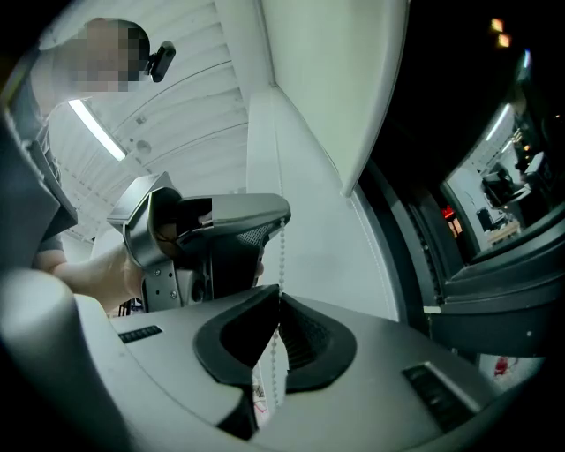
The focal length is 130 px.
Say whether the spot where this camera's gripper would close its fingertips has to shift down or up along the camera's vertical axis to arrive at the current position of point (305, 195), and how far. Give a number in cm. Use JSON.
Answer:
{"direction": "up", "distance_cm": 11.9}

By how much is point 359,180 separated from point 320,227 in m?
0.131

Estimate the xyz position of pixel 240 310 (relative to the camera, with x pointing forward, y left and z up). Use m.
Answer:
(0.065, 0.021, -0.047)

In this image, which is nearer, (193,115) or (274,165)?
(274,165)

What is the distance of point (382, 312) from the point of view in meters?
0.169

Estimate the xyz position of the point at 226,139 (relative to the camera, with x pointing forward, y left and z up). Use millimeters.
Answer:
(1358, 624, 1019)

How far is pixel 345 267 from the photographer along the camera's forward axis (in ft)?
0.712

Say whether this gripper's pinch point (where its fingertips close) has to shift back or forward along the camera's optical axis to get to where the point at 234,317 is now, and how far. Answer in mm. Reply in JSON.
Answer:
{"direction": "back", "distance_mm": 49}

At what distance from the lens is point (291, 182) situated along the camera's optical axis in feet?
1.026

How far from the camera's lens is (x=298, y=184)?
0.307 m

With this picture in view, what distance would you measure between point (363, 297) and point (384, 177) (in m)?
0.216

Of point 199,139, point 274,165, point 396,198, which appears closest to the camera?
point 396,198

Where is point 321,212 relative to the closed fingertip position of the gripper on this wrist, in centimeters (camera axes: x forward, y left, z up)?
(16.1, -9.5, 7.9)

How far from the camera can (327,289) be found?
0.211 meters

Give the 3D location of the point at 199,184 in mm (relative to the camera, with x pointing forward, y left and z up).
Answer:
(1843, 1245, 637)

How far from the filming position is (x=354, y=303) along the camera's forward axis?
19.0cm

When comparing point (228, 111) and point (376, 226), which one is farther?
point (228, 111)

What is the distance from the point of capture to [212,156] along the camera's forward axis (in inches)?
60.54

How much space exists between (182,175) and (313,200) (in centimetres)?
219.9

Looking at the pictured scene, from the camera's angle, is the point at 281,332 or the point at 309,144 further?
the point at 309,144

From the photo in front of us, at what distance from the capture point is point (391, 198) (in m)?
0.191

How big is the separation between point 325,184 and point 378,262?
196 mm

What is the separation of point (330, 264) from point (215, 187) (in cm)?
201.1

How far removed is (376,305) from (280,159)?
0.402m

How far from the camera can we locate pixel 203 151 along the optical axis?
1.434 m

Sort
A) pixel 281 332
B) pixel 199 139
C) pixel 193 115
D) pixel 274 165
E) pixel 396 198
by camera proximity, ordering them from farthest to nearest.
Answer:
pixel 199 139
pixel 193 115
pixel 274 165
pixel 396 198
pixel 281 332

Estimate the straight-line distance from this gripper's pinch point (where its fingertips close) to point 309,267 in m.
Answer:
0.142
